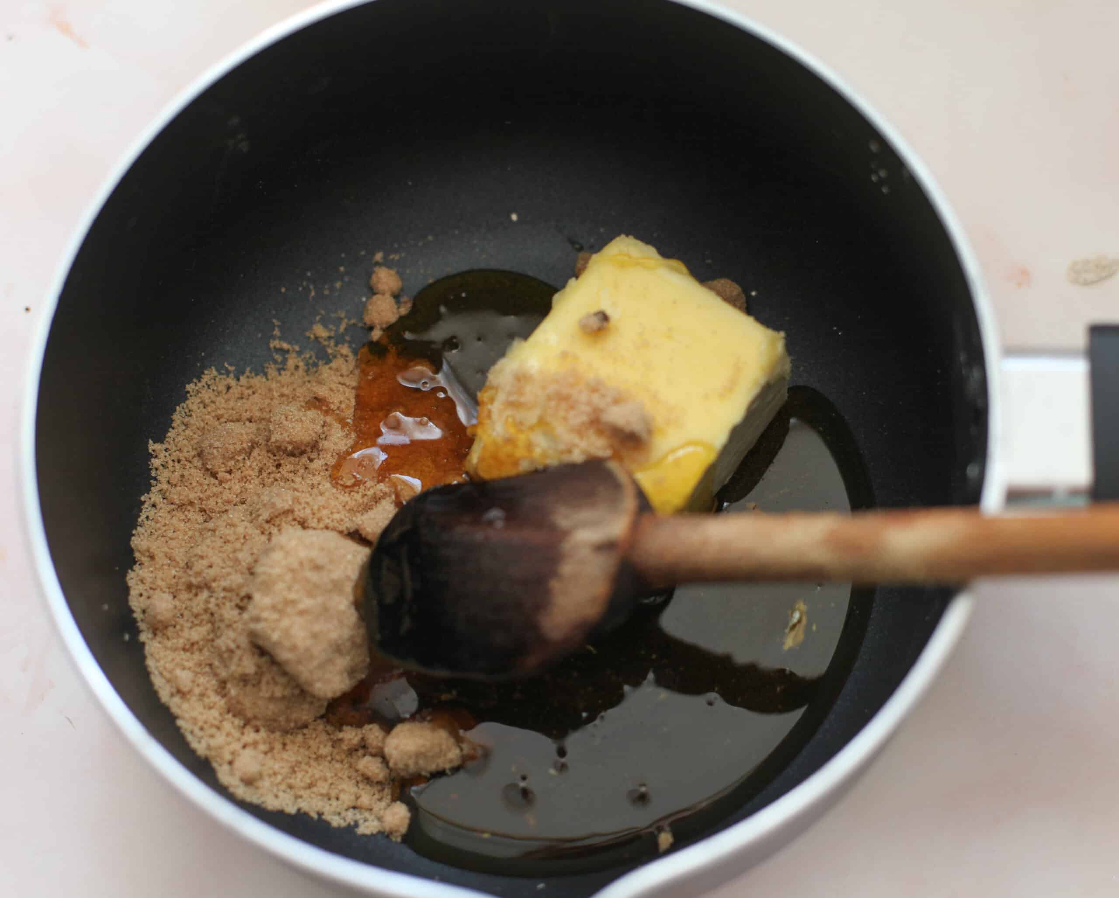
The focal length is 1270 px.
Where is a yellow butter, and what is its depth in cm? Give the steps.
Location: (634, 382)
Edges: (480, 404), (787, 357)
Size in pixels = sqrt((787 - 480)**2 + (404 - 357)**2) = 311 px
Physical size ~ 6.2 cm
Distance from the camera = focal length * physical size / size in pixels = 1270 * 6.2 / 311 = 25.3 cm
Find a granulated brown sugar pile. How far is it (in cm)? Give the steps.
Location: (293, 572)
Edges: (262, 805), (378, 268)
Size in pixels = sqrt((378 - 262)**2 + (805 - 268)**2) = 549 px
Physical size ~ 11.0 cm
Distance from the camera = focal length * physical size / size in pixels = 1270 * 11.0 / 549 = 25.4 cm
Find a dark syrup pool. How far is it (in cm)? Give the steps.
Location: (647, 674)
Edges: (589, 867), (790, 388)
Size in pixels = sqrt((790 - 589)**2 + (867 - 388)**2) = 519 px
Physical size ~ 10.7 cm
Distance from the camera = focal length * physical size / size in pixels = 1270 * 10.7 / 519 = 26.2 cm
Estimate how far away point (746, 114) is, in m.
0.269
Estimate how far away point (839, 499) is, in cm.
27.5
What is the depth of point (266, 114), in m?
0.267
